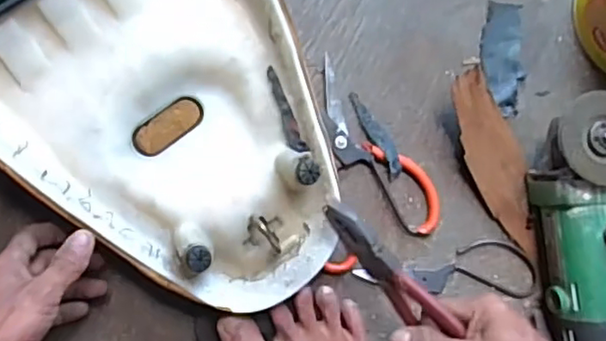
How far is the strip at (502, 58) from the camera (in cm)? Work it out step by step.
Edges: (498, 2), (504, 114)
Actual span: about 11.4 cm
Span in the image = sqrt((504 - 498)^2 + (114 - 2)^2) = 112 px
Focal length: about 610 px
Depth = focal length * actual span / span in the image = 610 * 11.4 / 112 = 62.1 cm
